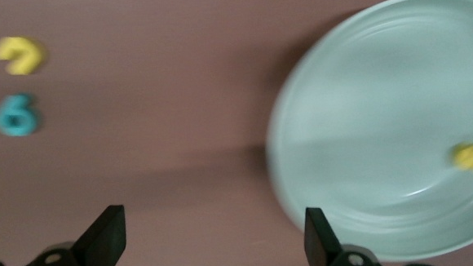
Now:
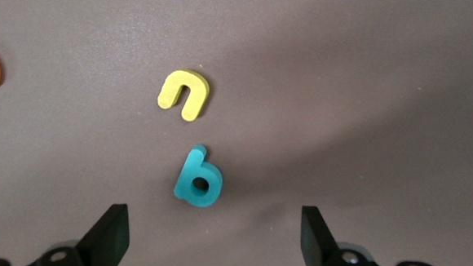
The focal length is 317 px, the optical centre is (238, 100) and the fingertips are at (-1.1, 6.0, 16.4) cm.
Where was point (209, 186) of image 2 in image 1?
[21, 123]
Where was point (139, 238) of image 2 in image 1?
out of view
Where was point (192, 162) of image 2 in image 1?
[11, 103]
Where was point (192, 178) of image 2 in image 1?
[7, 114]
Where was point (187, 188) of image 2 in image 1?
[1, 120]
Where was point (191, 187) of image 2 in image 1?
[4, 119]
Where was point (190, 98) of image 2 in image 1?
[22, 59]
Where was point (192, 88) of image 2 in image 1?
[26, 53]
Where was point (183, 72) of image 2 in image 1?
[21, 40]
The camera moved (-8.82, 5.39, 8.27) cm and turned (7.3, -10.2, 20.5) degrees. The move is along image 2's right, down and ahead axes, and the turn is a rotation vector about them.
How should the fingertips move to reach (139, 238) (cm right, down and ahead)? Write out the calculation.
In image 1: out of view, so can't triangulate
Estimated depth ≈ 19.6 cm
Right of the camera ≈ -6.2 cm
Down from the camera ≈ 8.7 cm
Offset = (right, down, depth) − fingertips = (-6.2, 8.7, 19.6) − (-1.1, 6.0, 16.4) = (-5.1, 2.7, 3.2) cm
Is that point where the fingertips would close? no
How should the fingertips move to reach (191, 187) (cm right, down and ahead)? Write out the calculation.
In image 1: (4, 119)
Lens distortion: small
Corrected for the turn = (4, 119) rotated by (-7.3, 10.2, -20.5) degrees = (101, 221)
Disparity in x = 101 − 191 = -90 px
Pixels from centre = 101 − 238 = -137 px
Depth = (focal length × move right − pixels from centre × move ahead) ÷ disparity = (317 × (-8.82) − (-137) × 8.27) ÷ (-90) = (-2795.94 − (-1132.99)) ÷ (-90) = -1662.95 ÷ (-90) = 18.5 cm
Right of the camera = (x − centre x) × depth ÷ focal length = (191 − 238) × 18.5 ÷ 317 = -2.7 cm
Down from the camera = (y − centre y) × depth ÷ focal length = (187 − 100) × 18.5 ÷ 317 = 5.1 cm
Offset = (right, down, depth) − fingertips = (-2.7, 5.1, 18.5) − (-1.1, 6.0, 16.4) = (-1.6, -0.9, 2.1) cm
Is that point where the fingertips would close? no
